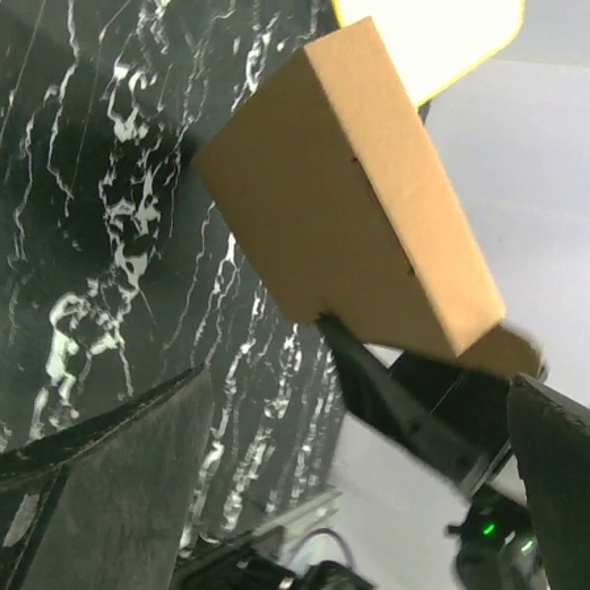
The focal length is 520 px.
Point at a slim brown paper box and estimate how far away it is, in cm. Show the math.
Pixel: (324, 174)
Edge pixels: (275, 74), (408, 349)
Span in the image = sqrt((408 - 275)^2 + (349 - 74)^2) = 305 px
Actual span: about 13.3 cm
Depth = focal length * actual span / span in the image = 520 * 13.3 / 305 = 22.7 cm
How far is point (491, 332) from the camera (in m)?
0.236
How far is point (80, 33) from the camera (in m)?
0.255
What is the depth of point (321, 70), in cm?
18.0
